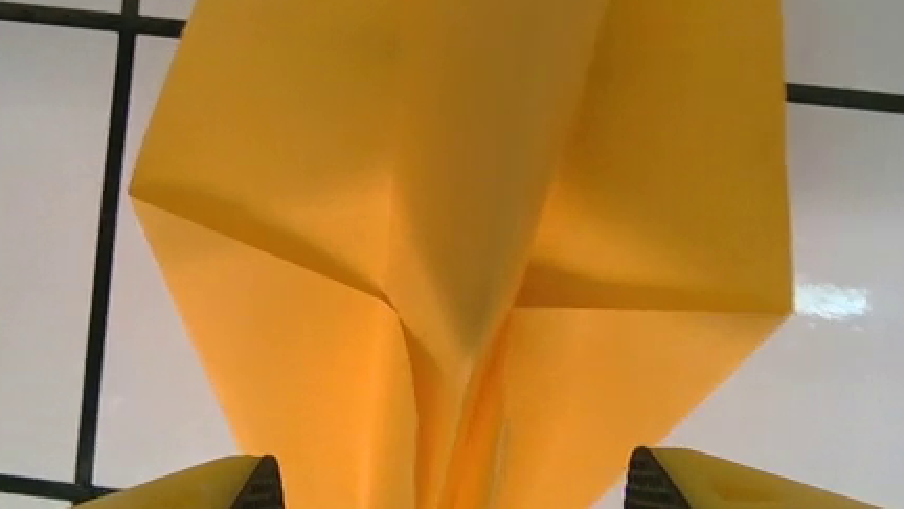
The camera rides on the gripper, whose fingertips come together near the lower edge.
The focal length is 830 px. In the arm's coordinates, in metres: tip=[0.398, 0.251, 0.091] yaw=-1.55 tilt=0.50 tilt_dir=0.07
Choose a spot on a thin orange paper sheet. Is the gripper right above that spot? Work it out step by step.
Thin orange paper sheet: pixel (459, 187)
Spot straight below the gripper: (461, 394)
Offset right in the picture ≈ 0.001 m
Offset up in the picture ≈ 0.038 m
Picture right, in the arm's axes = (cos(yaw), sin(yaw)) = (cos(-1.55), sin(-1.55)) = (0.021, -1.000)
Picture up, in the arm's axes = (-sin(yaw), cos(yaw)) = (1.000, 0.021)
Move = offset right × picture right + offset up × picture up = 0.001 × (0.021, -1.000) + 0.038 × (1.000, 0.021) = (0.038, 0.000) m
Target = tip + move = (0.398, 0.251) + (0.038, 0.000) = (0.436, 0.251) m
Distance to move = √(0.038² + 0.000²) = 0.038 m
Lined up (within 0.02 m)? 0.038 ≥ 0.02, so no
